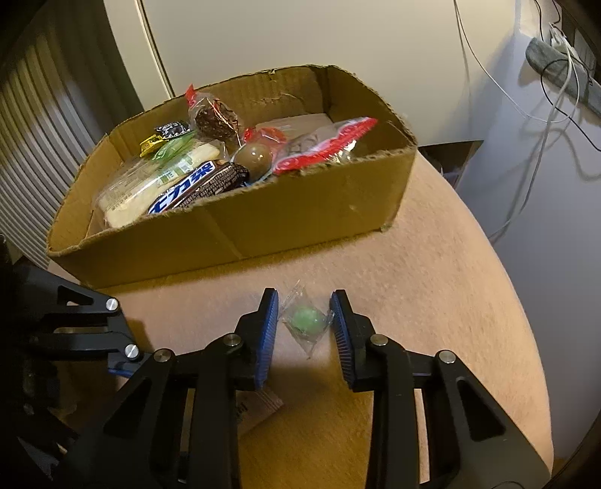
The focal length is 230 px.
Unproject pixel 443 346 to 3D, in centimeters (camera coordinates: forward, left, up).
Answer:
(9.7, -7.5, -5.7)

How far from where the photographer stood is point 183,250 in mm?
112

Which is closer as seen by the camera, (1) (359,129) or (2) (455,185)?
(1) (359,129)

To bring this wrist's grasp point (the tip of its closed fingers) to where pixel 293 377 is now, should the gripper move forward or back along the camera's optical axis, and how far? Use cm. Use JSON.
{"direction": "back", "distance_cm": 2.9}

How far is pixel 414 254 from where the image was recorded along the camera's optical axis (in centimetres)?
12.9

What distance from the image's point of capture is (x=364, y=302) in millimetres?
118

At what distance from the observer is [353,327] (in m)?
0.086

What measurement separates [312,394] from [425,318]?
0.232 feet

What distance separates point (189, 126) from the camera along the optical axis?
0.173 meters

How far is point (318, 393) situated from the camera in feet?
0.310

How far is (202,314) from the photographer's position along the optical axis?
0.123 metres

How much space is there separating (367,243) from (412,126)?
1.115ft

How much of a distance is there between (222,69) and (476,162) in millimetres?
611

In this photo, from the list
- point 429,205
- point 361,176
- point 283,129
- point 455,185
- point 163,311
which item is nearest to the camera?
point 361,176

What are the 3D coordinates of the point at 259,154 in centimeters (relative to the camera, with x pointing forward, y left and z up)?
(13.9, 2.7, 5.3)

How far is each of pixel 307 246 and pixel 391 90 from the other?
1.012 ft

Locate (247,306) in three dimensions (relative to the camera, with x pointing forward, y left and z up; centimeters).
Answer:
(12.4, 3.1, -3.8)

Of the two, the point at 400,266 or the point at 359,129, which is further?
the point at 400,266

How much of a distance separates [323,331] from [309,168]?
0.079m

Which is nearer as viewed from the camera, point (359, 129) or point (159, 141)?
point (359, 129)

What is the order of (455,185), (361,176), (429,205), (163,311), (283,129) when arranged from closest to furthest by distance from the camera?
(361,176) < (163,311) < (429,205) < (283,129) < (455,185)

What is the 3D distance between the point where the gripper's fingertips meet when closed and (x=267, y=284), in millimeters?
23

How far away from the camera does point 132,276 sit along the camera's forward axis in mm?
125

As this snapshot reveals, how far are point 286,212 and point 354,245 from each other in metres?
0.054

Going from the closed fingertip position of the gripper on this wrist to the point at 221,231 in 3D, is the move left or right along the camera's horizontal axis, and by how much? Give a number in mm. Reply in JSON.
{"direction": "left", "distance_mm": 39}

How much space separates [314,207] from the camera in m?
0.106

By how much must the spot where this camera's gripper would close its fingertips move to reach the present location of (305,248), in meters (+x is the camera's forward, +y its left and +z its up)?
(0.011, -0.001, 0.030)
